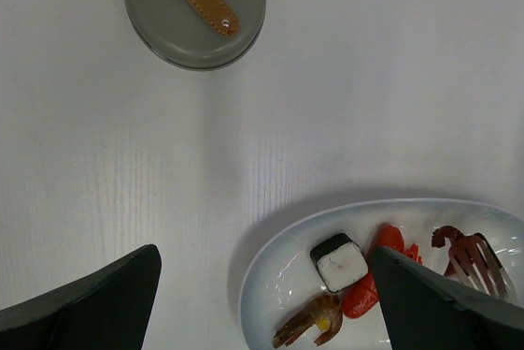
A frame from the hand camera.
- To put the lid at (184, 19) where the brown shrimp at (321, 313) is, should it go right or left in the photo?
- Right.
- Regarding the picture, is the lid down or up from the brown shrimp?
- Up.
